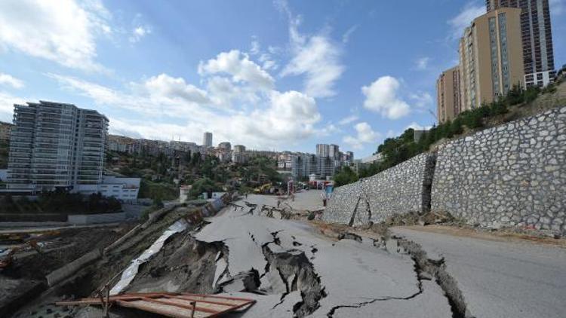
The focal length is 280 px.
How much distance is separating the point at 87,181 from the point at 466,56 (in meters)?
85.3

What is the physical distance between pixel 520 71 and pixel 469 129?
99.3 feet

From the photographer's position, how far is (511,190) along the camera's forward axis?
270 inches

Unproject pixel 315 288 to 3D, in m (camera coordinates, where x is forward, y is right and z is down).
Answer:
(4.22, 0.50, 1.99)

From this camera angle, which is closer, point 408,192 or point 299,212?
point 408,192

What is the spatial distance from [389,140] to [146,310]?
6874 centimetres

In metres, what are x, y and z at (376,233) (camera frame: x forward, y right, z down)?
(9.03, 3.05, 2.46)

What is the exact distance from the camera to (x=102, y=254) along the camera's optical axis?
21391 millimetres

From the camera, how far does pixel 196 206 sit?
33.3 m

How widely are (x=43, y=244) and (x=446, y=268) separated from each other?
4103 cm

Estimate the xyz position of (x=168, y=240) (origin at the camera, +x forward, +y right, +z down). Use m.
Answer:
(14.33, -5.94, 4.21)

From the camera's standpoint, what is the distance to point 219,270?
6586 mm

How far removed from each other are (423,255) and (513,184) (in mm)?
3535

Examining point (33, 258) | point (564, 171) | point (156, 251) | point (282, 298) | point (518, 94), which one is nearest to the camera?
point (282, 298)

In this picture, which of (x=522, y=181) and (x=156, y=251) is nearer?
(x=522, y=181)

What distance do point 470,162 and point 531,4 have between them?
271ft

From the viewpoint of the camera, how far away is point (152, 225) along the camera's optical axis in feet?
73.4

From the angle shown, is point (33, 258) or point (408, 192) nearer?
point (408, 192)

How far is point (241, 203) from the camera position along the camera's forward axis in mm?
34469

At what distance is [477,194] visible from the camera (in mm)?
7738

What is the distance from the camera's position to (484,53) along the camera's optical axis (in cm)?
5022

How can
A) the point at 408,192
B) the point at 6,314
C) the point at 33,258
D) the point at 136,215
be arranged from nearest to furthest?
the point at 408,192, the point at 6,314, the point at 33,258, the point at 136,215

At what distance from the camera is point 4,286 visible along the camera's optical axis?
1955 cm
